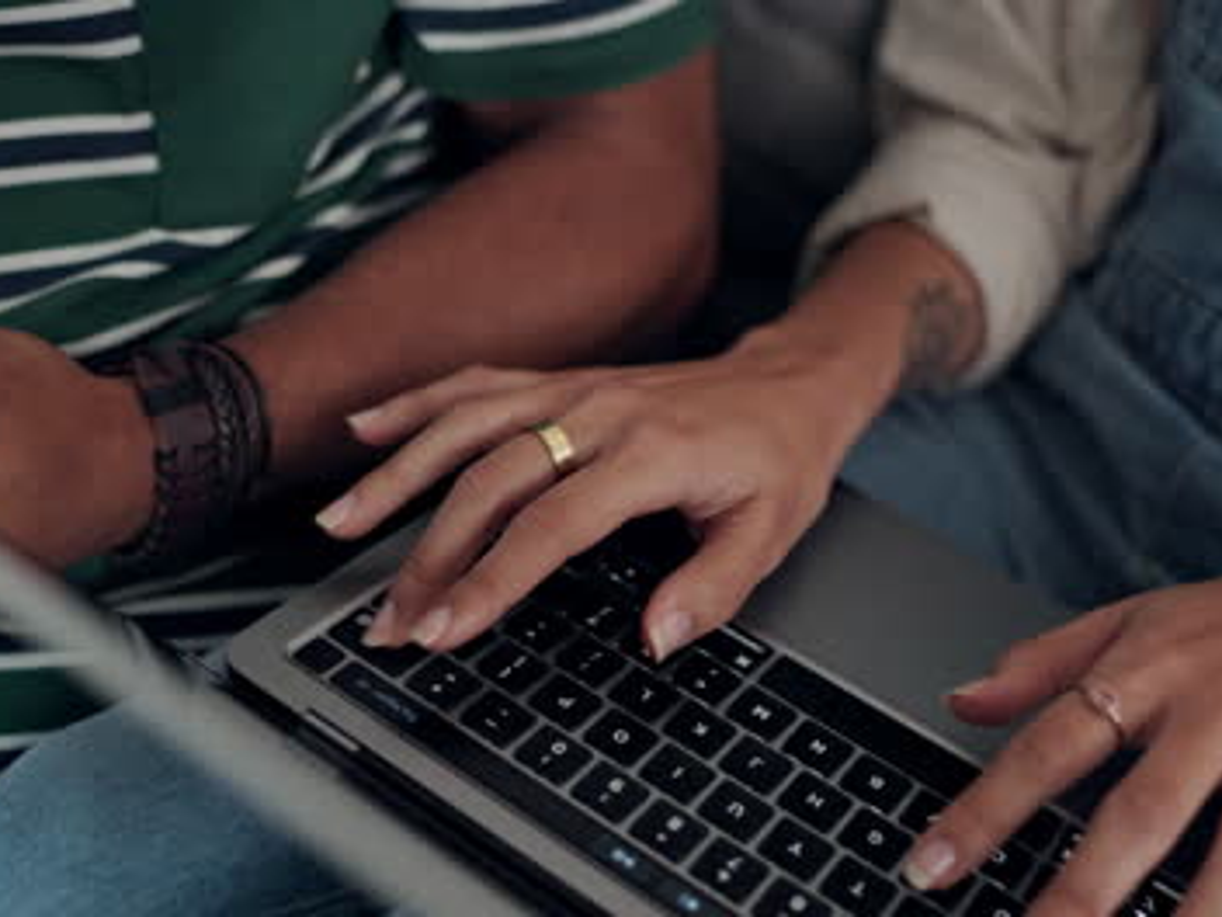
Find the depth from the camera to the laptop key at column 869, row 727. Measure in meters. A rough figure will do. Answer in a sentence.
It's about 0.67 meters away.
